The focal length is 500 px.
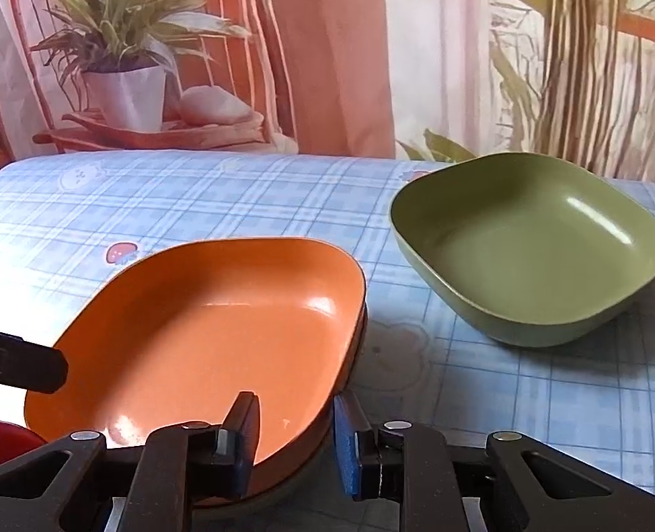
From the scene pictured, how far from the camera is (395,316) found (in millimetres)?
268

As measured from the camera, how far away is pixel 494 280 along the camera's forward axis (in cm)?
28.0

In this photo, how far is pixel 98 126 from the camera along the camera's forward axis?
63.5 centimetres

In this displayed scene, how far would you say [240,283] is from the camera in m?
0.260

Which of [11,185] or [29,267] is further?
[11,185]

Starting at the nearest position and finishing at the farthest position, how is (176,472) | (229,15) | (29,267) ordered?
1. (176,472)
2. (29,267)
3. (229,15)

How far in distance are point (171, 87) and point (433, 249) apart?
405 mm

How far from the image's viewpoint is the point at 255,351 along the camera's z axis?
0.228 meters

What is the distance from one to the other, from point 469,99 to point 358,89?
0.366ft

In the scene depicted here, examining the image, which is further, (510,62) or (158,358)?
(510,62)

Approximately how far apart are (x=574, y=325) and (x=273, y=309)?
0.476 ft

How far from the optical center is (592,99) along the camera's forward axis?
395 mm

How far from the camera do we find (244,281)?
26.0 cm

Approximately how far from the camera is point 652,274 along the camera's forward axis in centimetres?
22.9

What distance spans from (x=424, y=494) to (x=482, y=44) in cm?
42.7

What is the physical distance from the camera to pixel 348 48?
1.500ft

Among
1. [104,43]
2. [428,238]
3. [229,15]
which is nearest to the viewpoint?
[428,238]

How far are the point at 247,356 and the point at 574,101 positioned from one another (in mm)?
370

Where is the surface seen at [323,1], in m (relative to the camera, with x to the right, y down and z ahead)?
(-0.001, -0.251, 0.432)

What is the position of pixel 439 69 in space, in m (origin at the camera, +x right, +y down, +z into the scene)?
(0.106, -0.182, 0.438)

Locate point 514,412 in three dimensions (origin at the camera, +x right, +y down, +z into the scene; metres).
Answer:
(0.085, 0.065, 0.210)

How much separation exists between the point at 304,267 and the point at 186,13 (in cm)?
38.5
